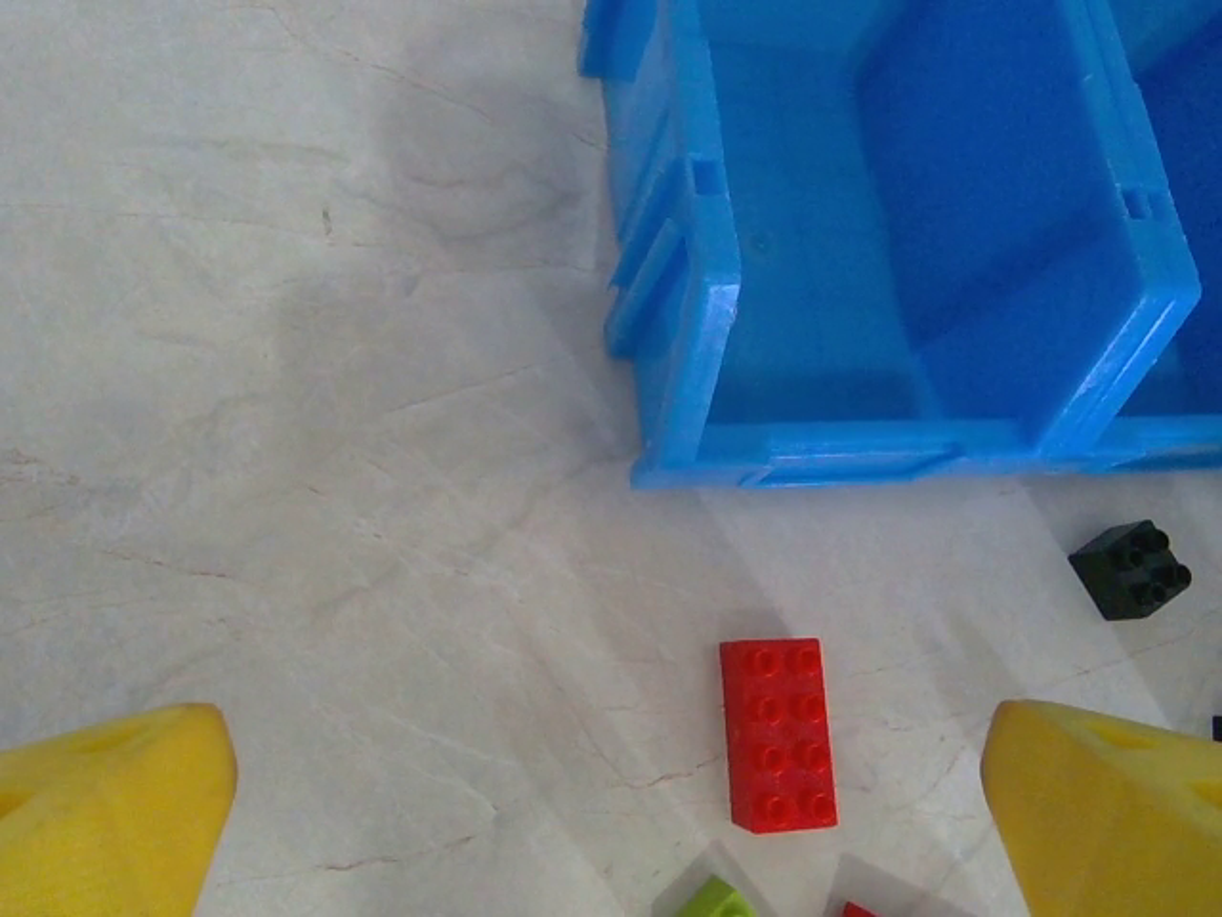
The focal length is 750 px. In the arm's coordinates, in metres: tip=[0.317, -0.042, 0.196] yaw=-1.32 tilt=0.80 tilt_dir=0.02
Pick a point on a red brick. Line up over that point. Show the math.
Red brick: pixel (774, 736)
Going straight down, the gripper lands at: (485, 722)
Error right in the picture ≈ 0.096 m
Error up in the picture ≈ -0.006 m
Picture right, in the arm's axes = (cos(yaw), sin(yaw)) = (cos(-1.32), sin(-1.32)) = (0.248, -0.969)
Picture up, in the arm's axes = (-sin(yaw), cos(yaw)) = (0.969, 0.248)
Move = error right × picture right + error up × picture up = 0.096 × (0.248, -0.969) + (-0.006) × (0.969, 0.248) = (0.018, -0.095) m
Target = tip + move = (0.317, -0.042) + (0.018, -0.095) = (0.335, -0.137) m
Length of the move = √(0.018² + (-0.095)²) = 0.097 m
Lined up already (within 0.02 m)? 0.097 ≥ 0.02, so no
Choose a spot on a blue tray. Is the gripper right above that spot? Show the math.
Blue tray: pixel (821, 455)
Going straight down, the gripper lands at: (485, 722)
Error right in the picture ≈ 0.104 m
Error up in the picture ≈ 0.084 m
Picture right, in the arm's axes = (cos(yaw), sin(yaw)) = (cos(-1.32), sin(-1.32)) = (0.248, -0.969)
Picture up, in the arm's axes = (-sin(yaw), cos(yaw)) = (0.969, 0.248)
Move = error right × picture right + error up × picture up = 0.104 × (0.248, -0.969) + 0.084 × (0.969, 0.248) = (0.107, -0.080) m
Target = tip + move = (0.317, -0.042) + (0.107, -0.080) = (0.424, -0.122) m
Length of the move = √(0.107² + (-0.080)²) = 0.134 m
Lined up (within 0.02 m)? 0.134 ≥ 0.02, so no
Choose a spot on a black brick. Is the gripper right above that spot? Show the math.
Black brick: pixel (1131, 570)
Going straight down, the gripper lands at: (485, 722)
Error right in the picture ≈ 0.261 m
Error up in the picture ≈ 0.055 m
Picture right, in the arm's axes = (cos(yaw), sin(yaw)) = (cos(-1.32), sin(-1.32)) = (0.248, -0.969)
Picture up, in the arm's axes = (-sin(yaw), cos(yaw)) = (0.969, 0.248)
Move = error right × picture right + error up × picture up = 0.261 × (0.248, -0.969) + 0.055 × (0.969, 0.248) = (0.118, -0.239) m
Target = tip + move = (0.317, -0.042) + (0.118, -0.239) = (0.435, -0.281) m
Length of the move = √(0.118² + (-0.239)²) = 0.267 m
Lined up (within 0.02 m)? 0.267 ≥ 0.02, so no
